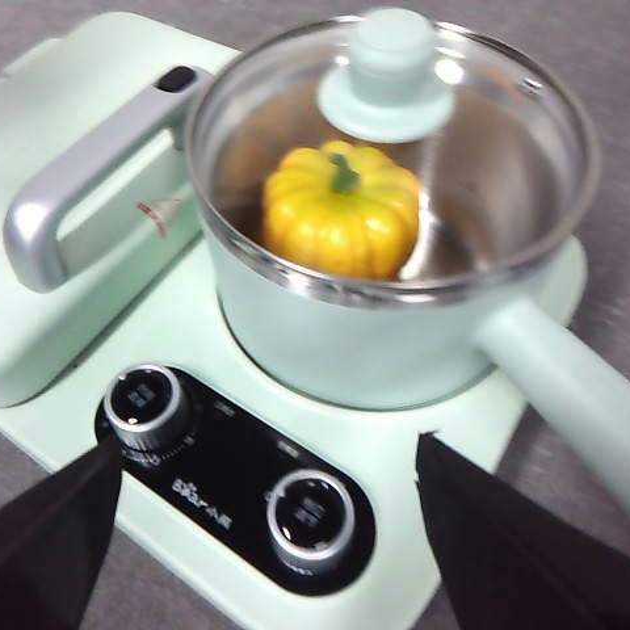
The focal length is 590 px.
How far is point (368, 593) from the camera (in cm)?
22.4
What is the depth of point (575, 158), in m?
0.230
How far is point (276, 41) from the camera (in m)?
0.274
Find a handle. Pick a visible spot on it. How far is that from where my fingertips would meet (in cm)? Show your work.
Where the fingertips would meet: at (271, 455), depth ≈ 12.3 cm
Handle: at (38, 209), depth ≈ 25.4 cm
Ahead = object depth - fingertip depth = 25.4 - 12.3 = 13.1 cm
Right of the fingertips ≈ -9.8 cm
Down from the fingertips ≈ -7.4 cm
Distance = sqrt(ahead^2 + right^2 + down^2) = sqrt(13.1^2 + (-9.8)^2 + (-7.4)^2) = 18.0 cm
